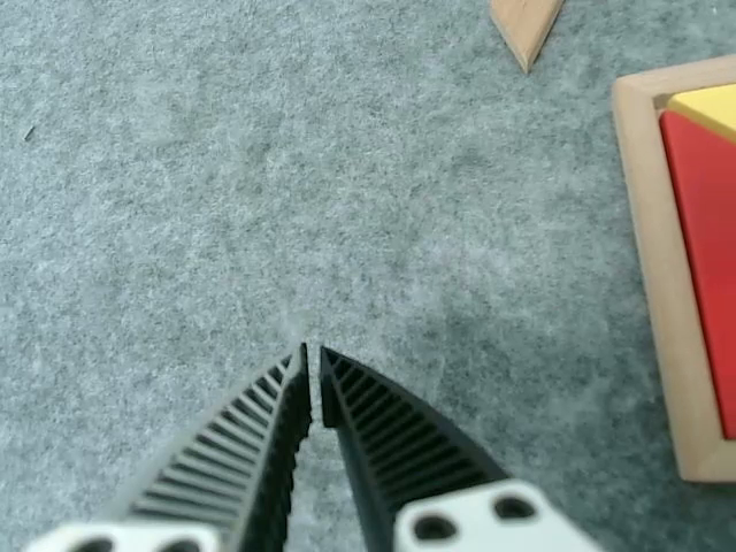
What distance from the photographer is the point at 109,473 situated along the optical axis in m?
0.189

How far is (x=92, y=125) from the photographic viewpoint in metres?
0.250

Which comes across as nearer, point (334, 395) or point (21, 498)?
point (334, 395)

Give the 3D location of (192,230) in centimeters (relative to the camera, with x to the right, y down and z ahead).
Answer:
(-7.0, -2.0, 21.0)

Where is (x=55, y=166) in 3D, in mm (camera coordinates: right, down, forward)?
(-149, -55, 251)

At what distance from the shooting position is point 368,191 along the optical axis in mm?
188

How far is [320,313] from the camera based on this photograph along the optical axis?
0.589 feet

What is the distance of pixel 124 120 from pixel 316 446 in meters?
0.178

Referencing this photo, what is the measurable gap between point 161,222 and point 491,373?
14.7cm

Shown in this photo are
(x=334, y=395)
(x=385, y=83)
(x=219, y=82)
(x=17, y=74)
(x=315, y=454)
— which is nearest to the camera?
(x=334, y=395)

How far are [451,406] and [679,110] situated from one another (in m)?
0.111

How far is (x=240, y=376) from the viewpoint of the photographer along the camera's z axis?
18.3 cm

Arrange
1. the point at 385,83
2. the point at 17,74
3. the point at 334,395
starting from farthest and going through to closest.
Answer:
1. the point at 17,74
2. the point at 385,83
3. the point at 334,395

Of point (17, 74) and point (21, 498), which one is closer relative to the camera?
point (21, 498)

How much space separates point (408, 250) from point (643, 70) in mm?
94

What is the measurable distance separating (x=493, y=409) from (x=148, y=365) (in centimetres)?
12.9

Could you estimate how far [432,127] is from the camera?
18.6 centimetres

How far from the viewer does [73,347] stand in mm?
213

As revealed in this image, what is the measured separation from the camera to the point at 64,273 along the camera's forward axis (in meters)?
0.227

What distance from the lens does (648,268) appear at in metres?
0.148

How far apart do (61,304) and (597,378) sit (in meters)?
0.210

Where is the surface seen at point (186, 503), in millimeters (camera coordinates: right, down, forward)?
(-28, 35, 81)

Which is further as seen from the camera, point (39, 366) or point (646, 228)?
point (39, 366)
